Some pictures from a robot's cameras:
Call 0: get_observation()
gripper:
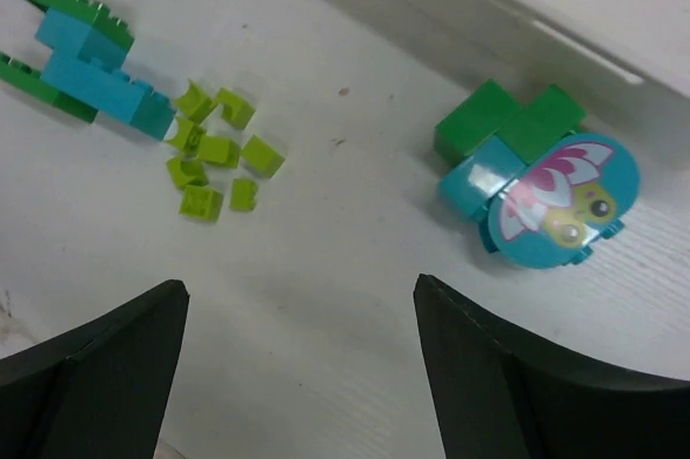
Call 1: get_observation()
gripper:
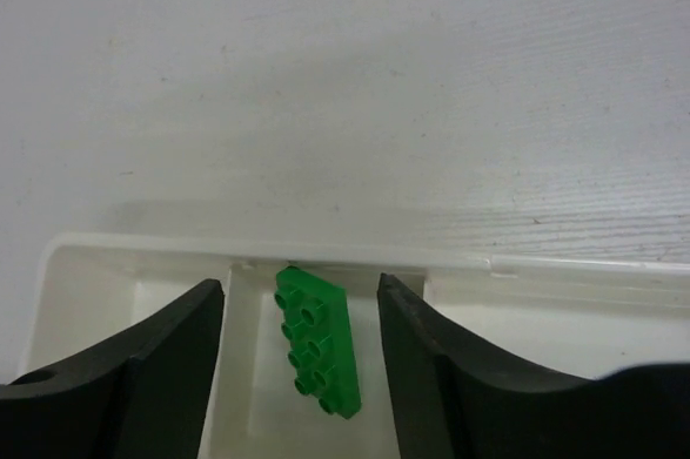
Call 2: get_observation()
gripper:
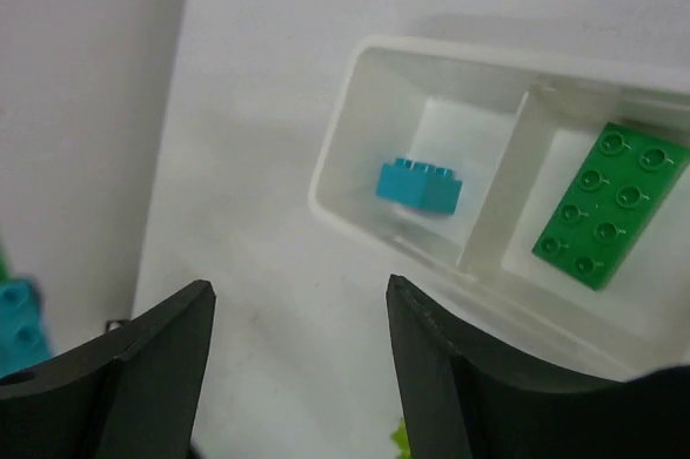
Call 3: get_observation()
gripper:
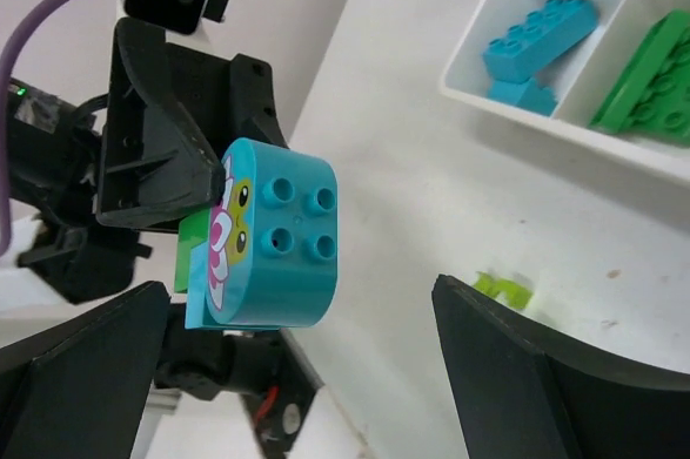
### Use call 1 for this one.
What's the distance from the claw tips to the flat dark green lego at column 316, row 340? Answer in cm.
6.1 cm.

